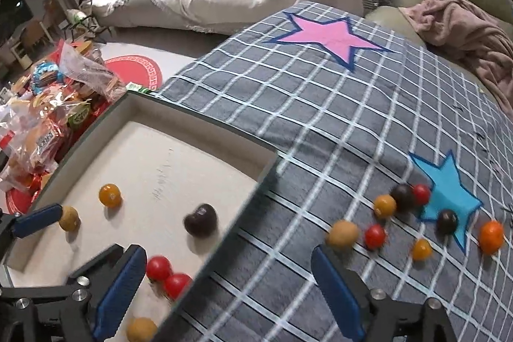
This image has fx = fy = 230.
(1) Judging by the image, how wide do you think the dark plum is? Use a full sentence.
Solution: The physical width of the dark plum comes out to 2.8 cm.
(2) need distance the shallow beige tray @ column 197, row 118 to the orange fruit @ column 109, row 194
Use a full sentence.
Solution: The Euclidean distance from the shallow beige tray to the orange fruit measures 11.5 cm.
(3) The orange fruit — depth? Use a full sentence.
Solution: The distance from the camera to the orange fruit is 20.3 cm.
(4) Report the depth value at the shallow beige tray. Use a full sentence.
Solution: The z-distance from the camera to the shallow beige tray is 21.8 cm.
